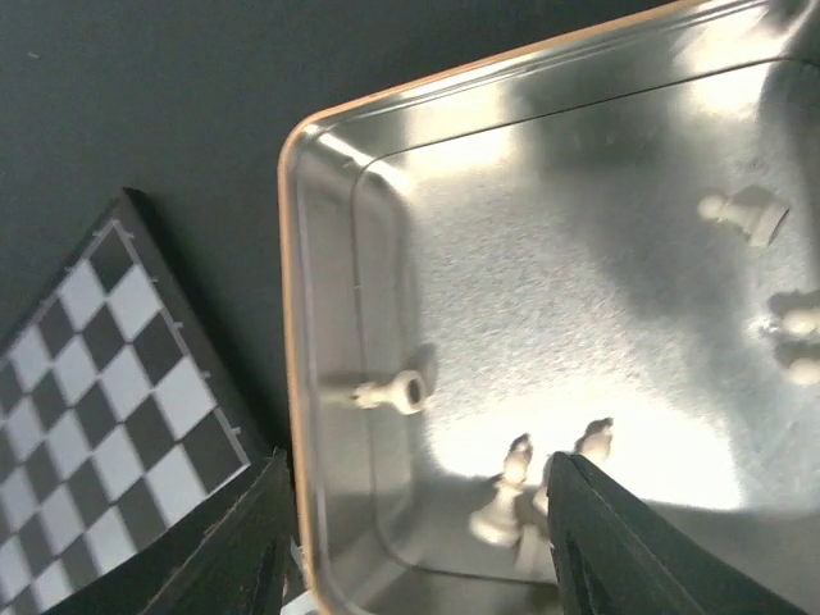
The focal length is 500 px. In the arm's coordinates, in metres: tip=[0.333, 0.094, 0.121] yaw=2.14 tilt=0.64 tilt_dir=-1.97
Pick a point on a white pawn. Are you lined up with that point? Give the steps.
White pawn: pixel (493, 524)
Going straight down, the gripper lands at: (528, 408)
Offset right in the image ~ -0.010 m
Offset up in the image ~ -0.042 m
Image right, in the arm's axes = (cos(yaw), sin(yaw)) = (cos(2.14), sin(2.14)) = (-0.539, 0.842)
Image up, in the arm's axes = (-sin(yaw), cos(yaw)) = (-0.842, -0.539)
Move = offset right * image right + offset up * image up = -0.010 * (-0.539, 0.842) + (-0.042) * (-0.842, -0.539) = (0.041, 0.014) m
Target = tip + move = (0.333, 0.094) + (0.041, 0.014) = (0.374, 0.108) m
Length of the move = sqrt(0.041**2 + 0.014**2) = 0.043 m
Lined up (within 0.02 m)? 0.043 >= 0.02, so no
